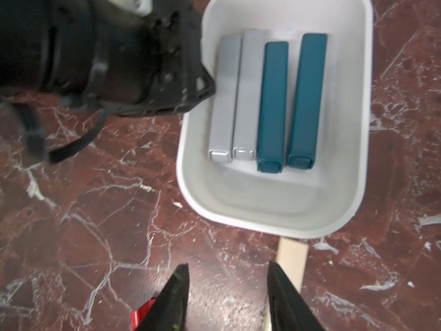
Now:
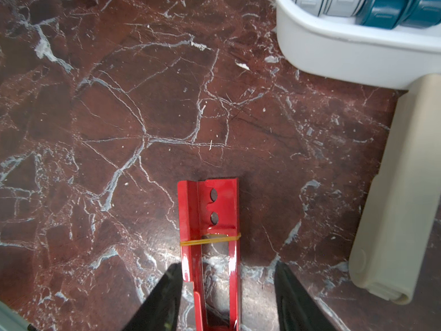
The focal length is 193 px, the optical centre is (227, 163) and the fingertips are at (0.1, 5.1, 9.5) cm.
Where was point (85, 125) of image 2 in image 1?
[67, 253]
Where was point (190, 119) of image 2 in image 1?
[143, 247]
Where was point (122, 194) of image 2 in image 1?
[98, 310]
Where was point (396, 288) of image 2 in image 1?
out of view
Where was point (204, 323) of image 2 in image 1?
out of view
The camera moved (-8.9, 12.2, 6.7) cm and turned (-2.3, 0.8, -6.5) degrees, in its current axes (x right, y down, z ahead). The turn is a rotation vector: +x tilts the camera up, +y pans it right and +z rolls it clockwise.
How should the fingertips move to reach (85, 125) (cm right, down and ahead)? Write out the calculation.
Match in image 1: (67, 253)
Lens distortion: small, but non-square pixels can throw off triangulation
Depth by eye ≈ 21.1 cm
Right of the camera ≈ -15.6 cm
Down from the camera ≈ -4.0 cm
Offset = (right, down, depth) - fingertips = (-15.6, -4.0, 21.1) - (0.1, 5.1, 9.5) = (-15.7, -9.1, 11.6) cm
Between the fingers? no
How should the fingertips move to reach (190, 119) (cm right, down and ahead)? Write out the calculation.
Match in image 1: (143, 247)
Lens distortion: small, but non-square pixels can throw off triangulation
Depth by eye ≈ 19.1 cm
Right of the camera ≈ -3.6 cm
Down from the camera ≈ -4.1 cm
Offset = (right, down, depth) - fingertips = (-3.6, -4.1, 19.1) - (0.1, 5.1, 9.5) = (-3.7, -9.2, 9.6) cm
Between the fingers? no
